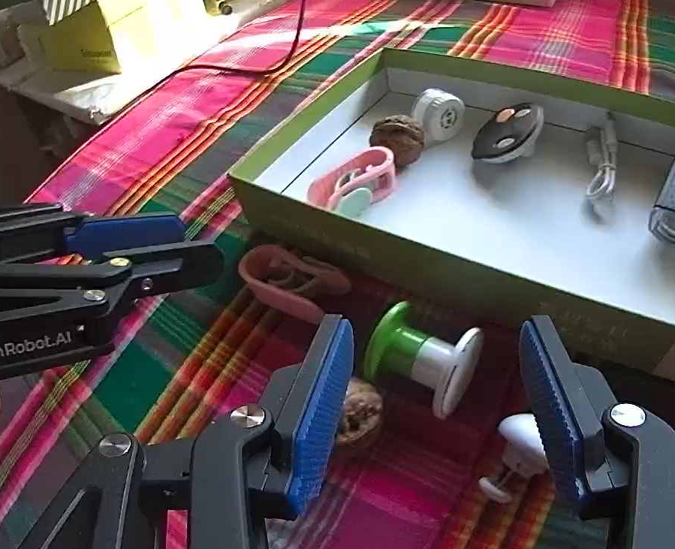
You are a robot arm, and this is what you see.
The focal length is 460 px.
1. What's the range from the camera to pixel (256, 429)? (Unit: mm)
83 mm
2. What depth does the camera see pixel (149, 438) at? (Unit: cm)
18.1 cm
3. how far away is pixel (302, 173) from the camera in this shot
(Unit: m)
0.259 m
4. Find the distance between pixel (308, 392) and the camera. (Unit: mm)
94 mm
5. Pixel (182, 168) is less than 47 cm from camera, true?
yep
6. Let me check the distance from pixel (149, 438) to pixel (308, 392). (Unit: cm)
12.5 cm
